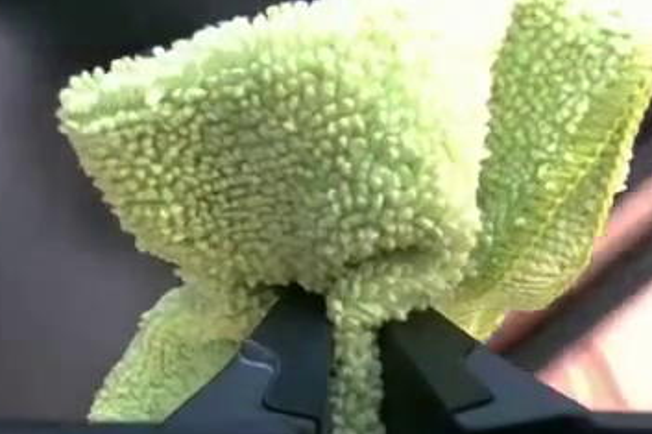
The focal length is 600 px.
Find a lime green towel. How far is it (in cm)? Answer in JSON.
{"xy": [361, 146], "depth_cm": 8.4}
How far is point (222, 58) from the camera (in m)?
0.087
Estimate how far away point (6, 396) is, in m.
0.238
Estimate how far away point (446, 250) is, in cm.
8.7
